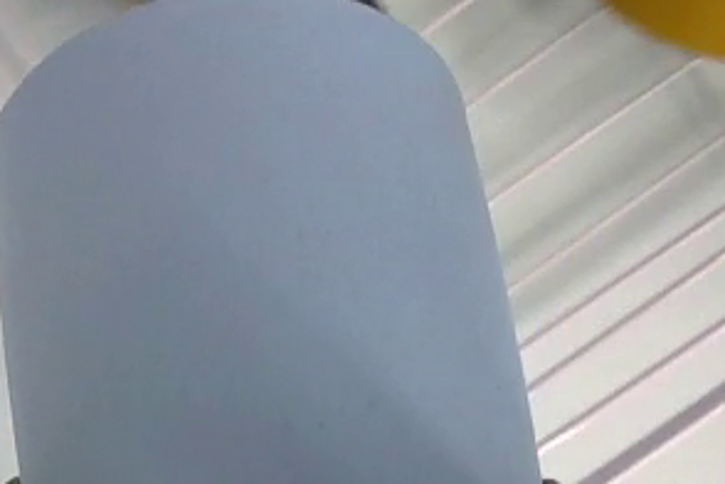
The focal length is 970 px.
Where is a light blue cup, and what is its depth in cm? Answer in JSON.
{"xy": [262, 430], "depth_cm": 10.8}
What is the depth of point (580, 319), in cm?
36.7
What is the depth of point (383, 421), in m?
0.11
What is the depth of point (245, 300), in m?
0.11
